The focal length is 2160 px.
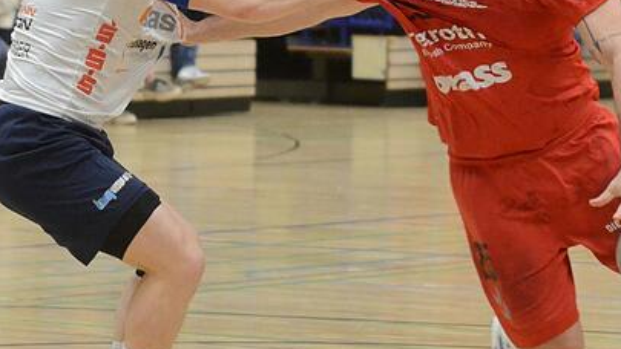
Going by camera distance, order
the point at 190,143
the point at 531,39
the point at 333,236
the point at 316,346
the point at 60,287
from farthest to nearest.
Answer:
the point at 190,143, the point at 333,236, the point at 60,287, the point at 316,346, the point at 531,39

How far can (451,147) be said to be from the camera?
21.0ft

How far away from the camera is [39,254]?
1081 cm

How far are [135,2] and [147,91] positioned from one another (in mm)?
13232

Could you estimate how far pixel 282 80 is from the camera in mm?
22304

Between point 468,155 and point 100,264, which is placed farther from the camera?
point 100,264

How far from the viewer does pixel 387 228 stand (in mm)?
11872

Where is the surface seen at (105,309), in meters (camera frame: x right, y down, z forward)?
(-0.85, 0.56, 9.05)

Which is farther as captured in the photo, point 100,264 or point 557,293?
point 100,264

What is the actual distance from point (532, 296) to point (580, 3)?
858 millimetres

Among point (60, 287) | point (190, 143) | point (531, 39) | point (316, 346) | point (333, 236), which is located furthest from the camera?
point (190, 143)

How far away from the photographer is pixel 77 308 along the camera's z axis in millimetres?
9072

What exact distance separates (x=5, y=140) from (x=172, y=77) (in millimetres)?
13530

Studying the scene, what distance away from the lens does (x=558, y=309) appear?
20.4ft

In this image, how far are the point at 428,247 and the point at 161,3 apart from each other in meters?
5.15

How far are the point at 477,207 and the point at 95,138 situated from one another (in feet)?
3.69

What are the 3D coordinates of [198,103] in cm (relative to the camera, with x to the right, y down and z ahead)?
(-102, -65, 1979)

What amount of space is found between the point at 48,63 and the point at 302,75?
16083 mm

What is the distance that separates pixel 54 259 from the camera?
10.6 metres

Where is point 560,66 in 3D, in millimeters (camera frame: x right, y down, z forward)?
(723, -313, 6241)

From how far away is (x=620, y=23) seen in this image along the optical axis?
5.96 meters

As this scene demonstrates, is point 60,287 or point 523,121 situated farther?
point 60,287

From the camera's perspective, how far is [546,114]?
621cm
